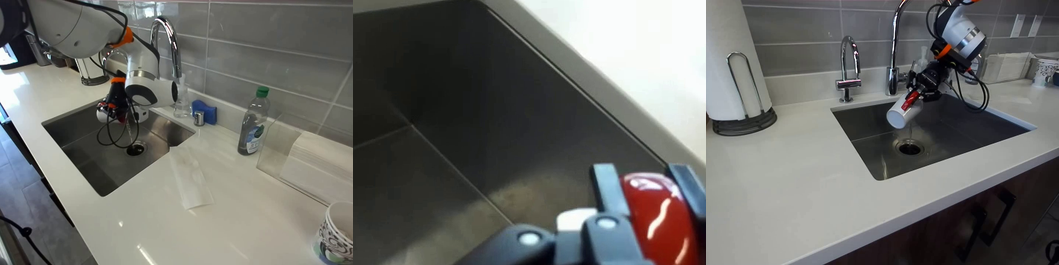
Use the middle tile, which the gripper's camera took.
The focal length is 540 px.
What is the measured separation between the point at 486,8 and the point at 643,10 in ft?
0.631

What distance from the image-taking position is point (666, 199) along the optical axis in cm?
14.4

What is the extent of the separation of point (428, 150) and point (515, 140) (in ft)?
0.312

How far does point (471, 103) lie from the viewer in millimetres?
463

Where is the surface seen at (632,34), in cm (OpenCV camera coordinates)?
(9.0, -8.6, 47.5)

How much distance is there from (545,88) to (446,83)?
10.1 centimetres

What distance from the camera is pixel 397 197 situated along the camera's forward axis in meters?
0.441

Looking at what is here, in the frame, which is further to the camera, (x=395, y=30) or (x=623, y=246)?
(x=395, y=30)

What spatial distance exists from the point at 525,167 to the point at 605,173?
29.3 centimetres

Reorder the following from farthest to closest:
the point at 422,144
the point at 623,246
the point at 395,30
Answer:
the point at 422,144 → the point at 395,30 → the point at 623,246

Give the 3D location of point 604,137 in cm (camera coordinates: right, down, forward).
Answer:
(5.6, 0.4, 40.1)

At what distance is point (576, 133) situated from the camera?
0.414 m

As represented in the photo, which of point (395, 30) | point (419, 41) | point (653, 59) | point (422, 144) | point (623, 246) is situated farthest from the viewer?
point (422, 144)

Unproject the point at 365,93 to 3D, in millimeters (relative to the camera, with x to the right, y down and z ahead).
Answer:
(-125, -29, 419)

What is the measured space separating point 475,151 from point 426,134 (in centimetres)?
5.8

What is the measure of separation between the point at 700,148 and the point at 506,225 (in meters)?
0.186

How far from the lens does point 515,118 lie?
0.443 meters

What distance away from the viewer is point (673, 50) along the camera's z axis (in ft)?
1.634

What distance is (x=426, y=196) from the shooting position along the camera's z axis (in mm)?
457

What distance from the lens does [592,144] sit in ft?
1.343

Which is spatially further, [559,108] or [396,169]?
[396,169]

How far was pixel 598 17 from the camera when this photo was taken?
0.465 meters

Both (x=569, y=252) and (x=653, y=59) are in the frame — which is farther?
(x=653, y=59)
